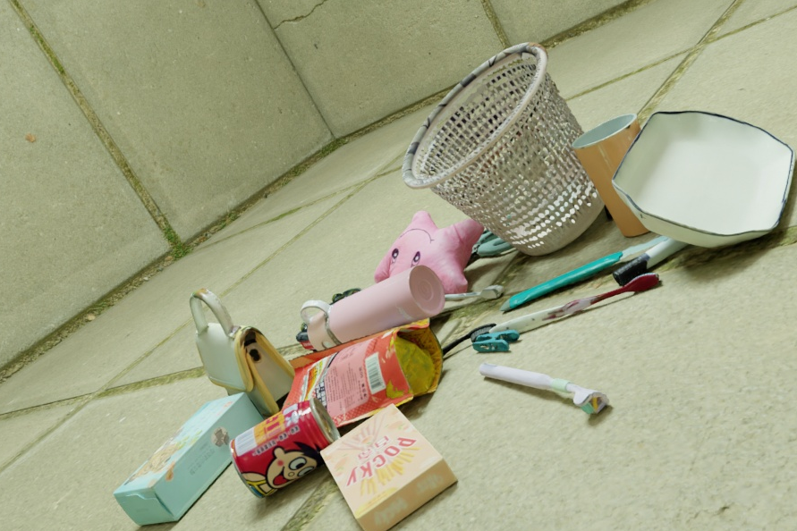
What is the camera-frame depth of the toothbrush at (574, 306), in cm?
82.9
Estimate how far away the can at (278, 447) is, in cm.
80.6
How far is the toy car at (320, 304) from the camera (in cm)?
115.8
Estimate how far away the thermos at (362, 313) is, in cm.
103.8
